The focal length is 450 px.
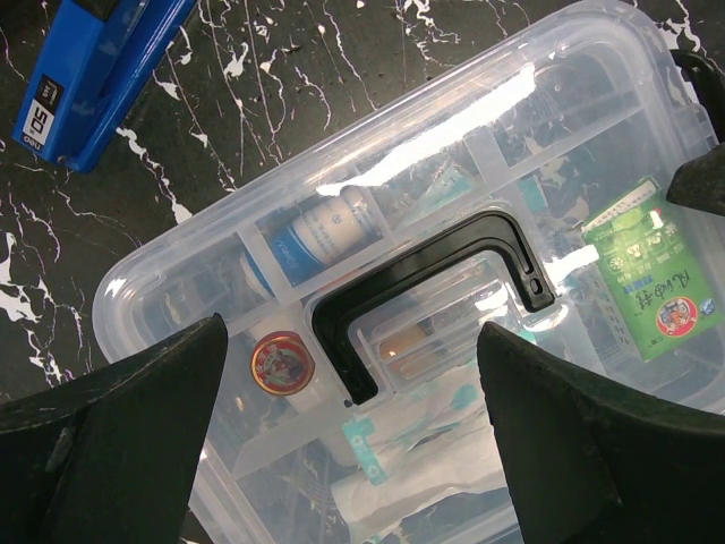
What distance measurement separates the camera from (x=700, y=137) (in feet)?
0.503

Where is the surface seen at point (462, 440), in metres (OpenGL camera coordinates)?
(0.044, -0.067, -0.179)

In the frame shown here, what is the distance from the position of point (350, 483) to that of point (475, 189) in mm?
125

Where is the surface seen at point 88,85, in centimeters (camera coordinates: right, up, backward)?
(-14.0, 10.0, -23.1)

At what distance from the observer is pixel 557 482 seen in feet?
0.293

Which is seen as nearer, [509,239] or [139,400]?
[139,400]

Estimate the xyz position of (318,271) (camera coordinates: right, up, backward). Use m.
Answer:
(-0.012, 0.001, -0.151)

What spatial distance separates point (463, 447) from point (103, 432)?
14.1 centimetres

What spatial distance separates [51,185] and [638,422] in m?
0.318

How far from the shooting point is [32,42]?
10.19 inches

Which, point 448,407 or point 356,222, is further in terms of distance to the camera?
point 448,407

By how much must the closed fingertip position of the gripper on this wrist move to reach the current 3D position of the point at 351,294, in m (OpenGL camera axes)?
(0.001, 0.012, -0.001)

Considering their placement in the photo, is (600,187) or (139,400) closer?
(139,400)

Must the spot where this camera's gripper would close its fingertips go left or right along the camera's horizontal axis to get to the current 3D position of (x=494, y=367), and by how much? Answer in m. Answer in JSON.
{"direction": "right", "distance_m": 0.043}

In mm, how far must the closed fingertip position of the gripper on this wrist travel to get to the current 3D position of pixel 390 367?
22

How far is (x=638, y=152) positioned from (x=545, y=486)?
11.8cm

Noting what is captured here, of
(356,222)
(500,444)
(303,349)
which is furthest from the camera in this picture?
(303,349)

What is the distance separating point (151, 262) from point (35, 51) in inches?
8.18

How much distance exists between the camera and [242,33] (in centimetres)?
26.1

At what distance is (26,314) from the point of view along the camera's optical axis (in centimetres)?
28.3

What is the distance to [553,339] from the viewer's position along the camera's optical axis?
160mm

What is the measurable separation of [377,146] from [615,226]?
8.8 cm

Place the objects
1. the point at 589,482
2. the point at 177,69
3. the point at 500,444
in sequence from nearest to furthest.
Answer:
1. the point at 589,482
2. the point at 500,444
3. the point at 177,69

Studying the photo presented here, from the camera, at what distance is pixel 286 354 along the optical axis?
173 mm

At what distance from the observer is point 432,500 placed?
0.180m

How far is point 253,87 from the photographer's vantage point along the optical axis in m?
0.265

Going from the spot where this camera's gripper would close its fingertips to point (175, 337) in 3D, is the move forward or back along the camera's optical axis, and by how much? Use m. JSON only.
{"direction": "back", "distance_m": 0.025}
